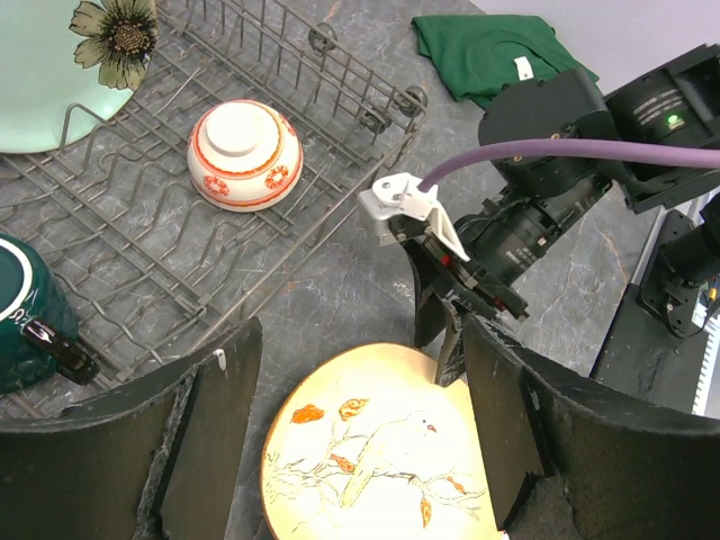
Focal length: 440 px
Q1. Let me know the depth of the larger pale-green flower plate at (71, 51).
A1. ~37.7 centimeters

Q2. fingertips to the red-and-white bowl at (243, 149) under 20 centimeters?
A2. no

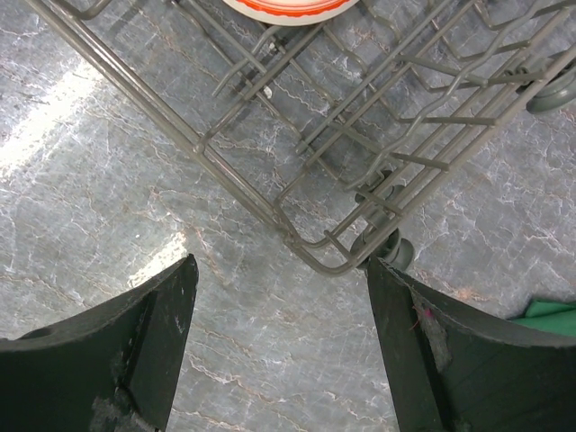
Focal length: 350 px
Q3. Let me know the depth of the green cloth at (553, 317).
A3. ~30.9 centimeters

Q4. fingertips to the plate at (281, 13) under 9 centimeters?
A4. no

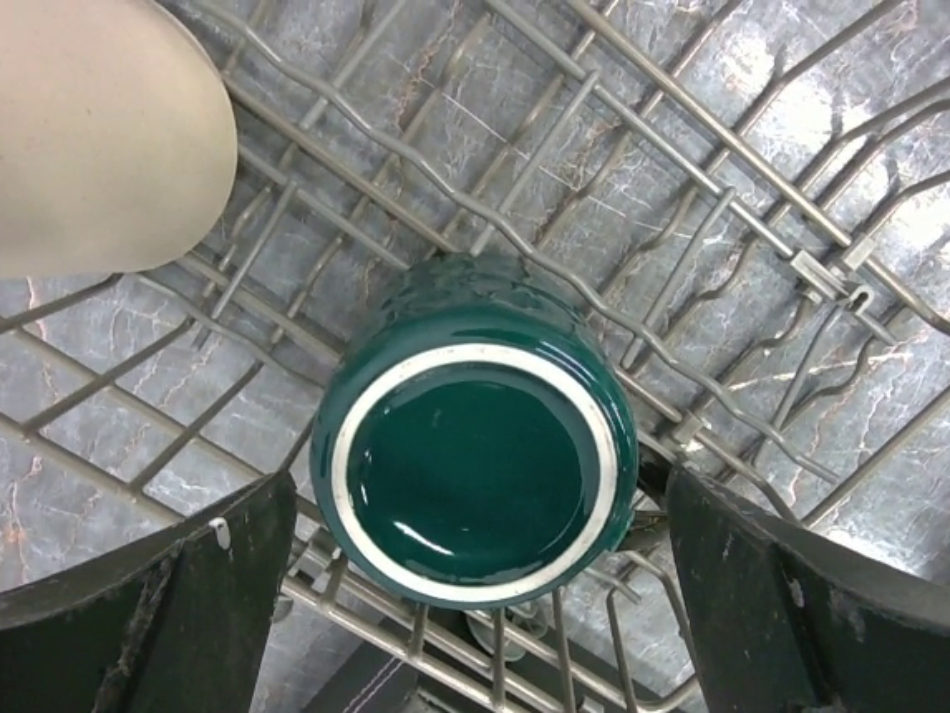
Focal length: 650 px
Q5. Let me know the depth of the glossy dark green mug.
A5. ~15.8 centimeters

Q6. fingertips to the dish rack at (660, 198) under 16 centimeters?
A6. yes

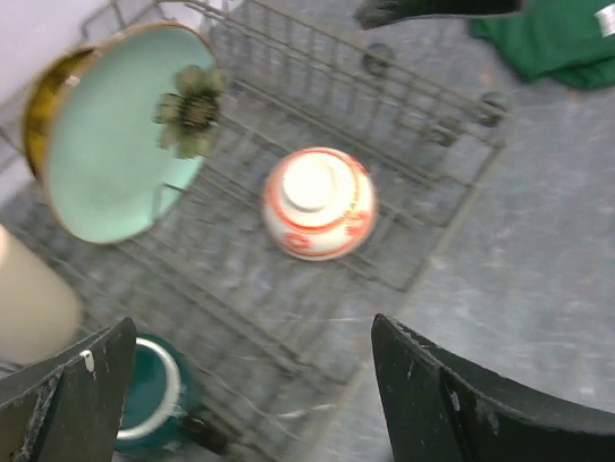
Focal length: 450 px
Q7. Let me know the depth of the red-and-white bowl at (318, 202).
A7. ~38.9 centimeters

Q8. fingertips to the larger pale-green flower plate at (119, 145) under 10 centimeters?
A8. no

